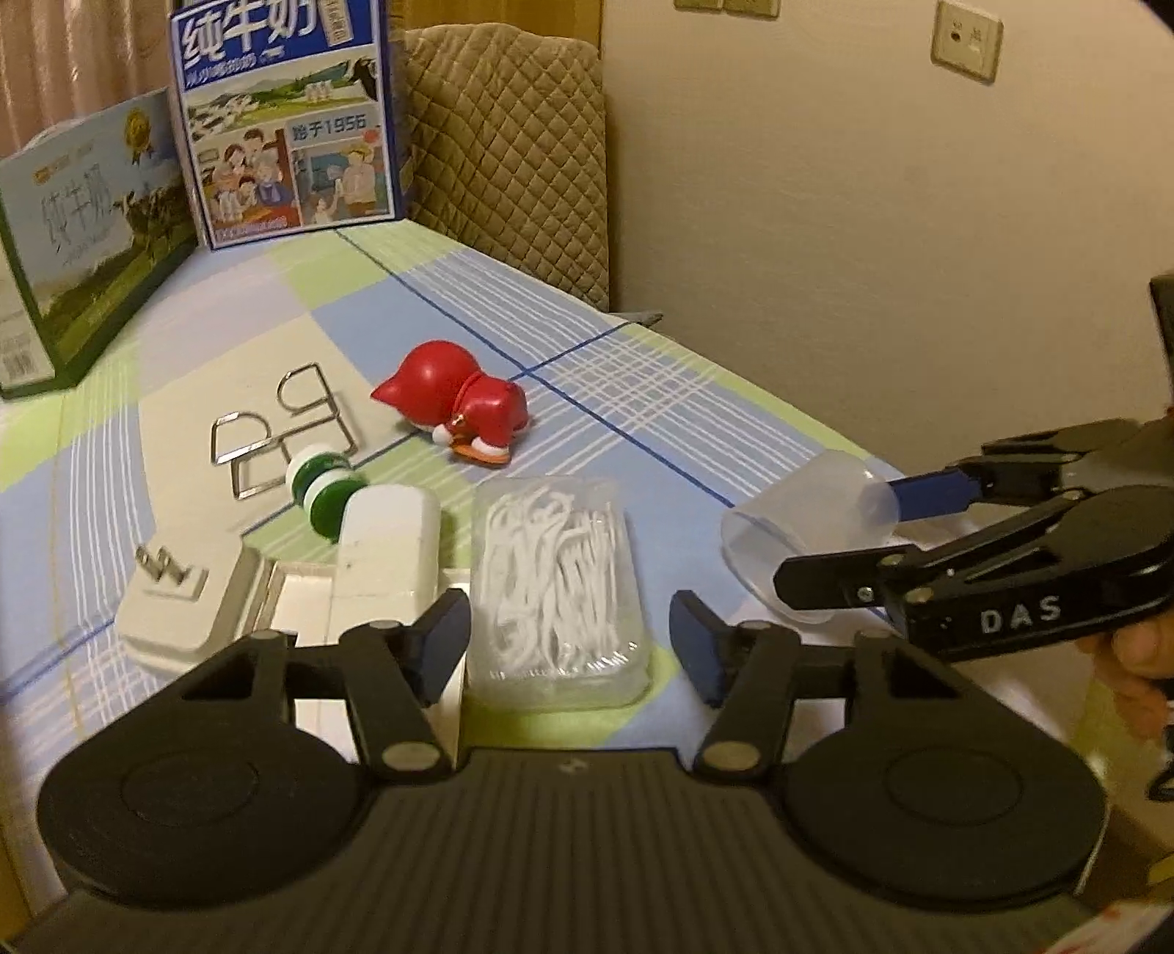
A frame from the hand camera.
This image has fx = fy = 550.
(1) How wide must the gripper open to fit around the red toy at (x=475, y=412) in inches?
Solution: 1.6 in
(2) how long is the red toy at (x=475, y=412) actually, not in the image
Report lengths in inches.
Solution: 2.6 in
(3) depth from camera for the red toy at (x=475, y=412)
Report lengths in inches.
Solution: 9.7 in
